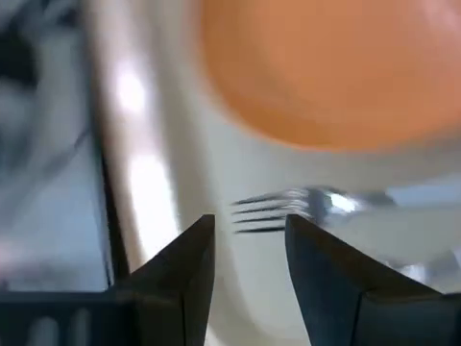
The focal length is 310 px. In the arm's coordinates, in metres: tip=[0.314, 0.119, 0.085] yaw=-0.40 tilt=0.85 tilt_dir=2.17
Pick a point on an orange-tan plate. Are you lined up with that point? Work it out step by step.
Orange-tan plate: pixel (351, 75)
Going straight down, the gripper lands at: (358, 217)
Offset right in the picture: about 0.003 m
Offset up in the picture: about 0.080 m
Picture right, in the arm's axes = (cos(yaw), sin(yaw)) = (cos(-0.40), sin(-0.40)) = (0.921, -0.389)
Picture up, in the arm's axes = (-sin(yaw), cos(yaw)) = (0.389, 0.921)
Move = offset right * picture right + offset up * picture up = 0.003 * (0.921, -0.389) + 0.080 * (0.389, 0.921) = (0.034, 0.073) m
Goal = tip + move = (0.314, 0.119) + (0.034, 0.073) = (0.348, 0.192) m
Distance to move = sqrt(0.034^2 + 0.073^2) = 0.081 m
Lined up (within 0.02 m)? 0.081 >= 0.02, so no
